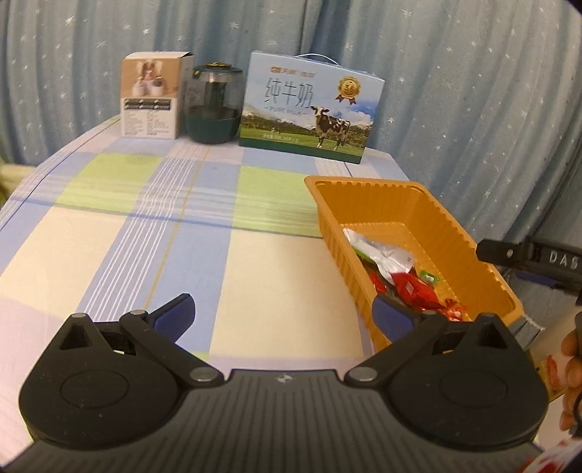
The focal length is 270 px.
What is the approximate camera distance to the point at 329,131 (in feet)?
1.79

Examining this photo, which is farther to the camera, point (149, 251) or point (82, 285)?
point (149, 251)

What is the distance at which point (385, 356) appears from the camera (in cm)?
6.7

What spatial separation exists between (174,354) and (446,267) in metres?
0.39

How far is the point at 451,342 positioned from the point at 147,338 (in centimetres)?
10.5

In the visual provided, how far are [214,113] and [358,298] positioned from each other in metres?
0.45

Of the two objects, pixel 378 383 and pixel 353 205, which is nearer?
pixel 378 383

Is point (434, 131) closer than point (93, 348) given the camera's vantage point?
No

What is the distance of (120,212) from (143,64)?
32.9 cm

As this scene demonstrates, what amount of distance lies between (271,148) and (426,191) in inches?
12.88

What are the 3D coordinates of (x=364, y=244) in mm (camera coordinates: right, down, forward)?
(101, 17, 332)

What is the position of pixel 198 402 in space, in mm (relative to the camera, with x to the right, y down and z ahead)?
(-19, 38, 49)

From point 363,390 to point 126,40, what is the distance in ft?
2.94

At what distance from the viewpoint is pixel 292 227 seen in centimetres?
37.8

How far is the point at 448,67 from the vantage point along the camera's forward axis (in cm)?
59.6

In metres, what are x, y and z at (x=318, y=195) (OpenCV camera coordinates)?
(0.041, -0.042, 0.324)

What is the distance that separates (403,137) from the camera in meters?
0.77

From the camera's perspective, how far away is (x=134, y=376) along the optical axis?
5.3 centimetres

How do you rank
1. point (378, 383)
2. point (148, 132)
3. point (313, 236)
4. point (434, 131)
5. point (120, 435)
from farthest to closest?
point (434, 131) → point (148, 132) → point (313, 236) → point (378, 383) → point (120, 435)

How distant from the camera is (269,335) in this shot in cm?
24.6

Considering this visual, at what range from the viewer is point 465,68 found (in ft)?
1.91

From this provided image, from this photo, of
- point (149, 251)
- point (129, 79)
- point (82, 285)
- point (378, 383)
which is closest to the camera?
point (378, 383)

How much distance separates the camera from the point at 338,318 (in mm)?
275
